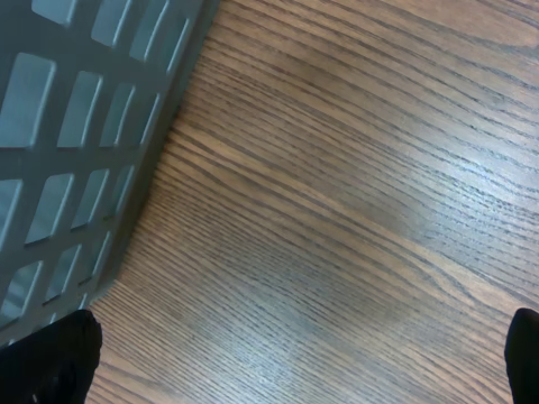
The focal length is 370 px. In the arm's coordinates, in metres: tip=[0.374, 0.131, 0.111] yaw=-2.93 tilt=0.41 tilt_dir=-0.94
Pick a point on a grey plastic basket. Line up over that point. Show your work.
Grey plastic basket: at (61, 72)
Spot straight below the gripper: (328, 245)
Error right in the picture ≈ -0.072 m
Error up in the picture ≈ 0.071 m
Picture right, in the arm's axes = (cos(yaw), sin(yaw)) = (cos(-2.93), sin(-2.93)) = (-0.978, -0.210)
Picture up, in the arm's axes = (-sin(yaw), cos(yaw)) = (0.210, -0.978)
Move = error right · picture right + error up · picture up = -0.072 · (-0.978, -0.210) + 0.071 · (0.210, -0.978) = (0.085, -0.054) m
Goal = tip + move = (0.374, 0.131) + (0.085, -0.054) = (0.459, 0.077) m
Length of the move = √(0.085² + (-0.054)²) = 0.101 m
Lined up before the move (within 0.02 m)? 0.101 ≥ 0.02, so no
